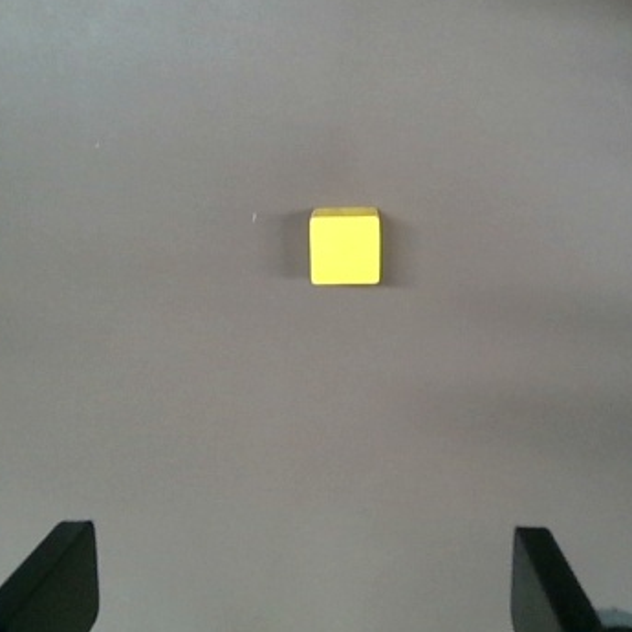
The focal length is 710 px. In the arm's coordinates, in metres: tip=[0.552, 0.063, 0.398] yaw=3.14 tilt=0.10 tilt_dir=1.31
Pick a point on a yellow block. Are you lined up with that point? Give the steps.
Yellow block: pixel (343, 233)
Going straight down, the gripper lands at: (351, 265)
Offset right in the image: about -0.005 m
Offset up in the image: about 0.023 m
Image right, in the arm's axes = (cos(yaw), sin(yaw)) = (cos(3.14), sin(3.14)) = (-1.000, 0.002)
Image up, in the arm's axes = (-sin(yaw), cos(yaw)) = (-0.002, -1.000)
Move = offset right * image right + offset up * image up = -0.005 * (-1.000, 0.002) + 0.023 * (-0.002, -1.000) = (0.005, -0.023) m
Target = tip + move = (0.552, 0.063) + (0.005, -0.023) = (0.557, 0.040) m
Distance to move = sqrt(0.005^2 + (-0.023)^2) = 0.024 m
Lined up (within 0.02 m)? 0.024 >= 0.02, so no
